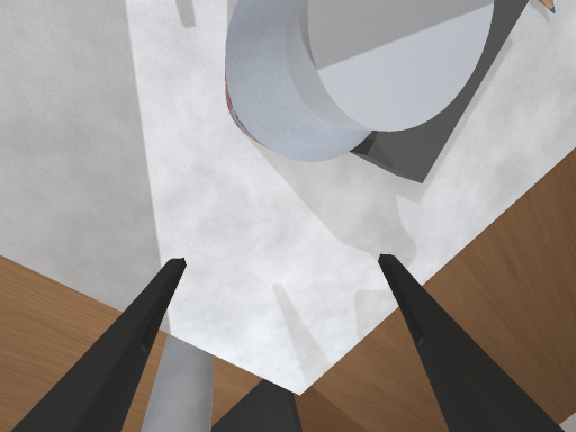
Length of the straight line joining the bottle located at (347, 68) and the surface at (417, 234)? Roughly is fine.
21cm

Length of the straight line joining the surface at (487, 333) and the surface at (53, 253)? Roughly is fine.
230cm

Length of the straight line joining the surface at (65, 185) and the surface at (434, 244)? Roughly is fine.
28cm

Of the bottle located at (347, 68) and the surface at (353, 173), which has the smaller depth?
The bottle located at (347, 68)

